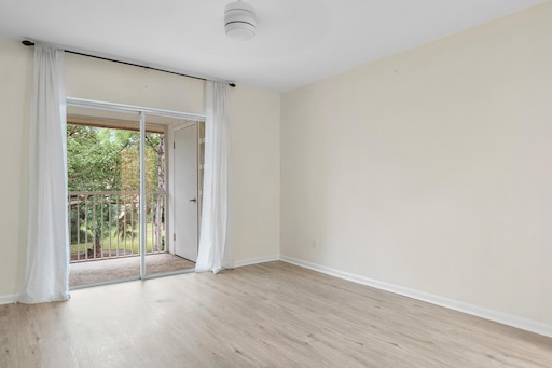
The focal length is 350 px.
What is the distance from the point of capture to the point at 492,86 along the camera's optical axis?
2.99 m

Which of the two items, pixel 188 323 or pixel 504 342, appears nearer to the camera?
pixel 504 342

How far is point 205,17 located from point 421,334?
3.20m

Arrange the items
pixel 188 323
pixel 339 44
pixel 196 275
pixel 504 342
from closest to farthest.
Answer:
pixel 504 342
pixel 188 323
pixel 339 44
pixel 196 275

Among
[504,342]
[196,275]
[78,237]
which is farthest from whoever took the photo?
[78,237]

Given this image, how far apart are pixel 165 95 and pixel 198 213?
1.71 m

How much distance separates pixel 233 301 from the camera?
3556mm

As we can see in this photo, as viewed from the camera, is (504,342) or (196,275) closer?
(504,342)

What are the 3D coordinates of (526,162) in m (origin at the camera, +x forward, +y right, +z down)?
(2.75, 2.07, -0.18)

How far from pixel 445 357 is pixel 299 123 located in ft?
12.1

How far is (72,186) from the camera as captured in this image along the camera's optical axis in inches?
216

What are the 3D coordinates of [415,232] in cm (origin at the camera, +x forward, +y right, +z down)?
(358, 148, 52)

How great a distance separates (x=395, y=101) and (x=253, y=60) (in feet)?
5.52

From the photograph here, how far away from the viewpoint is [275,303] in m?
3.48

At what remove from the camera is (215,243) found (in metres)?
4.79

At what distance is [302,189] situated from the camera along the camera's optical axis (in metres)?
5.13

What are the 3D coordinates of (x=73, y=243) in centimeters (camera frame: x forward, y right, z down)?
(566, -318, 94)

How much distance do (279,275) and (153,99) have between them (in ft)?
9.08

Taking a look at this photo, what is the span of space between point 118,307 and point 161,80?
9.01 feet

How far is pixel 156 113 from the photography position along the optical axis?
4.61 metres

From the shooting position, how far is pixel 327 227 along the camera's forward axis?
4689mm

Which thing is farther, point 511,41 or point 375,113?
point 375,113

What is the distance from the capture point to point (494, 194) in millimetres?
2953
